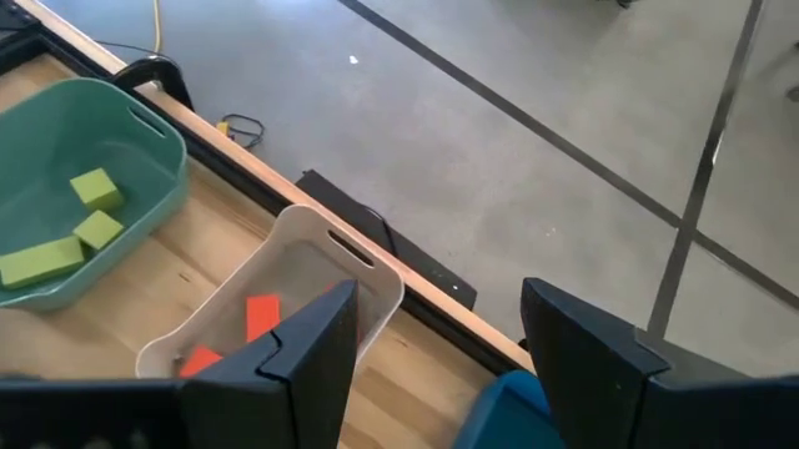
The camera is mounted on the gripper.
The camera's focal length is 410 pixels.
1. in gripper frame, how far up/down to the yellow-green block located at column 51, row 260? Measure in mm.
103 millimeters down
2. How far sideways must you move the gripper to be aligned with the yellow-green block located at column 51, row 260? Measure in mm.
338 millimeters left
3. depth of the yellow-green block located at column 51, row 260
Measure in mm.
367 millimeters
